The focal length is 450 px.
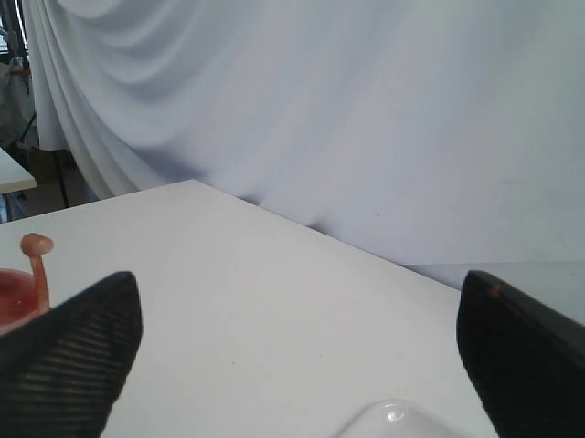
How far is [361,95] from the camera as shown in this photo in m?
0.613

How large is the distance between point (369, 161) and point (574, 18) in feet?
0.957

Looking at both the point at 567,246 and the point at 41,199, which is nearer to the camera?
the point at 567,246

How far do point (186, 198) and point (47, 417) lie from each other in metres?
0.878

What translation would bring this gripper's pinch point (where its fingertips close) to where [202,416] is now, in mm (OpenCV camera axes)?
(-80, 156, 279)

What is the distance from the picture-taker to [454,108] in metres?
0.518

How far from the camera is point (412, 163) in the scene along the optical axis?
0.584m

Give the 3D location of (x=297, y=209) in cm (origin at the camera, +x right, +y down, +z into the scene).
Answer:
(1.0, 1.5, 79.7)

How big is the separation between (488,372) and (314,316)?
444 mm

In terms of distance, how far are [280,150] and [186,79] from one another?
1.045 feet

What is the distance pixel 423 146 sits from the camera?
56.3 centimetres

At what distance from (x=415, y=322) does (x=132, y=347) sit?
0.460 meters

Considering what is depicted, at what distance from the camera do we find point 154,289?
0.598m

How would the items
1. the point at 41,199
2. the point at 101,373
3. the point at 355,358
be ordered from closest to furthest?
the point at 101,373 < the point at 355,358 < the point at 41,199

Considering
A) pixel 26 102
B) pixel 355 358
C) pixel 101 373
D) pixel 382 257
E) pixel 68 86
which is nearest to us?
pixel 101 373

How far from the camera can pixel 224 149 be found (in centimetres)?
92.7

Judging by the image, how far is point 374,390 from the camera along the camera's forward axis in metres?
0.426

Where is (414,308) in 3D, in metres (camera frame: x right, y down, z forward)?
(0.150, 0.132, 0.551)

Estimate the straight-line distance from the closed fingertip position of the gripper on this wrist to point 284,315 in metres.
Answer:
0.433

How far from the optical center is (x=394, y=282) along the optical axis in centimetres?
60.8

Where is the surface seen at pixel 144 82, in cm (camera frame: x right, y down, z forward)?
(-35.8, -28.9, 110.4)

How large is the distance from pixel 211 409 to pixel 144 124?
3.020ft

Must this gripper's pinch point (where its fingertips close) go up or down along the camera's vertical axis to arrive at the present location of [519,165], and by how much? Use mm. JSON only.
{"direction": "up", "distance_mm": 71}

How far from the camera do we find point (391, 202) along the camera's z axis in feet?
2.063

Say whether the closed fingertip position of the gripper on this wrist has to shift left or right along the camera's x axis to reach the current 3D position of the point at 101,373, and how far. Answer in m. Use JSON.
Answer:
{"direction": "left", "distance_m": 0.044}

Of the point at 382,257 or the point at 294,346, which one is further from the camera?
the point at 382,257

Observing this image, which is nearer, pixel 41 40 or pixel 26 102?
pixel 41 40
